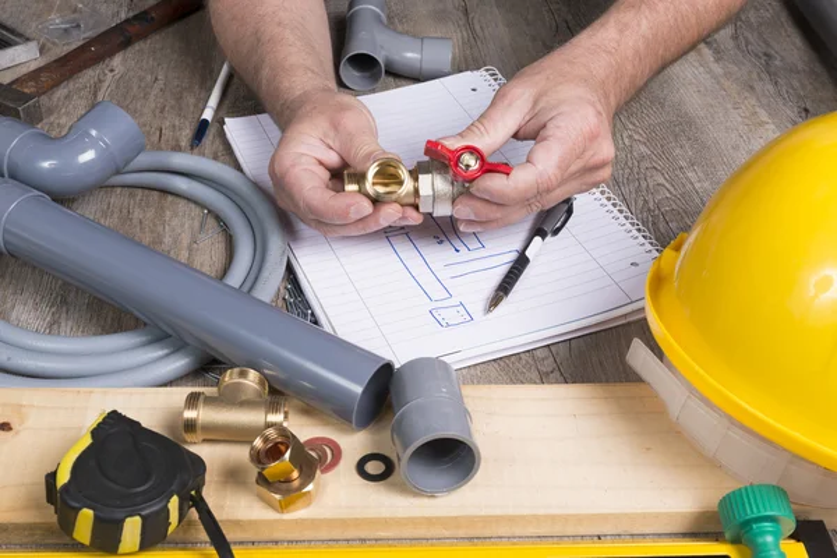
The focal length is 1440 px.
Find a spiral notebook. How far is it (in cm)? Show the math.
Location: (451, 261)
Endpoints: (246, 173), (643, 303)
Span in the image = sqrt((643 - 246)^2 + (303 - 173)^2) = 418 px
Real span ≈ 28.8 cm
Distance from the camera = focal length * real span / span in the image = 1440 * 28.8 / 418 = 99.2 cm
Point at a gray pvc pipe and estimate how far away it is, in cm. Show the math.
Location: (431, 427)
Endpoints: (419, 359), (445, 493)
Span in the image = sqrt((445 - 419)^2 + (493 - 359)^2) = 136 px
Real span ≈ 7.8 cm
Distance from the camera = focal length * real span / span in the image = 1440 * 7.8 / 136 = 82.6 cm
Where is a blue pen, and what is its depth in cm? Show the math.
Location: (211, 105)
Endpoints: (193, 148), (228, 62)
Span in the image = sqrt((228 - 193)^2 + (148 - 62)^2) = 93 px
Real span ≈ 7.4 cm
Distance from the camera = focal length * real span / span in the image = 1440 * 7.4 / 93 = 114.6 cm
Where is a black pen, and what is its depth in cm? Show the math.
Location: (532, 249)
Endpoints: (487, 313), (571, 198)
Span in the image = sqrt((571 - 487)^2 + (313 - 198)^2) = 142 px
Real span ≈ 10.0 cm
Distance from the camera = focal length * real span / span in the image = 1440 * 10.0 / 142 = 101.4 cm
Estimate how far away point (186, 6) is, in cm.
129.1
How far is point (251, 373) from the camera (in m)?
0.85
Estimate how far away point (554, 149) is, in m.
0.97
